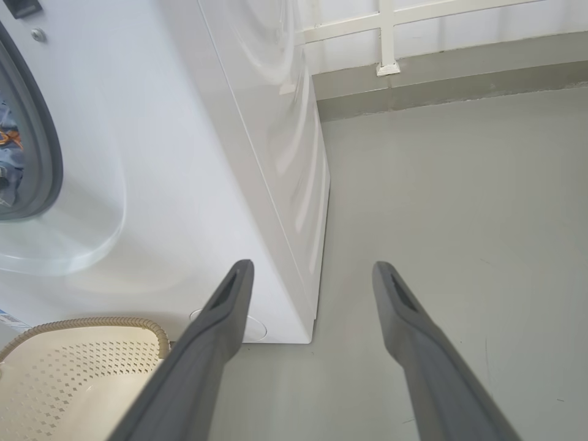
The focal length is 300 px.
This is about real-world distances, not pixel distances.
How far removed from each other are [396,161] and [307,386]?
419 millimetres

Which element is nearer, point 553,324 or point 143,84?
point 143,84

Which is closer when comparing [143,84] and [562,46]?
[143,84]

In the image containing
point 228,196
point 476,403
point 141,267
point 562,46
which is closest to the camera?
point 476,403

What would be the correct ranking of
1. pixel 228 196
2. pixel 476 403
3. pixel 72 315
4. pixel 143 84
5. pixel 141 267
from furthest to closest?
pixel 72 315 → pixel 141 267 → pixel 228 196 → pixel 143 84 → pixel 476 403

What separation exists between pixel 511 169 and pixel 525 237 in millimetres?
145

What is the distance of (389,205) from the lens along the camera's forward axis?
508 millimetres

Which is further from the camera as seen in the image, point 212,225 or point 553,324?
point 553,324

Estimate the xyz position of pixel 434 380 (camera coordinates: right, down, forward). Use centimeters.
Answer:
(2.9, 3.3, 6.1)

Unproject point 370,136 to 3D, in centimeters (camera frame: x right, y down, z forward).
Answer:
(16.7, -18.2, 64.6)

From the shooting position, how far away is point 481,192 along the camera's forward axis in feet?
1.544

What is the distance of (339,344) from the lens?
0.380 metres

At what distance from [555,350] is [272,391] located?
32.1 centimetres

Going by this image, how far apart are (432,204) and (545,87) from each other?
418 millimetres

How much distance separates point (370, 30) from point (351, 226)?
50.4 cm

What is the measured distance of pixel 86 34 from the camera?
15.2cm

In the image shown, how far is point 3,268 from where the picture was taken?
360 millimetres

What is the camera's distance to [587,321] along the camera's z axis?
0.314 meters

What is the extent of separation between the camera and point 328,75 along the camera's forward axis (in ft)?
2.549

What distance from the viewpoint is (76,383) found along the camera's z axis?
44.6cm

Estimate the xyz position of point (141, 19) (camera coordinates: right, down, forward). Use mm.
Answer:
(-71, -94, 139)

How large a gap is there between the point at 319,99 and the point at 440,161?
12.61 inches

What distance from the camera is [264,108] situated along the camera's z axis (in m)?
0.254
